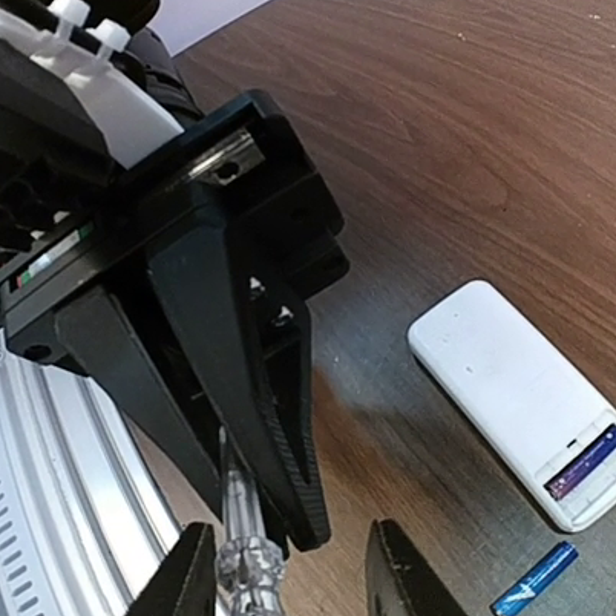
Query: Would a 10cm forward shift leave the gripper's fingertips beyond the purple battery at pixel (573,474)? (Y/N)
Result: Y
Query: Is the blue battery at pixel (563,553) located left of the jaws in this frame? (Y/N)
Result: N
Query: In the photo, does the purple battery at pixel (573,474) need to be moved right or left to come in line with the stationary gripper?
Result: Left
Query: With a forward move of 8cm, do the fingertips end up beyond where they'd be level with the blue battery at pixel (563,553)? (Y/N)
Result: Y
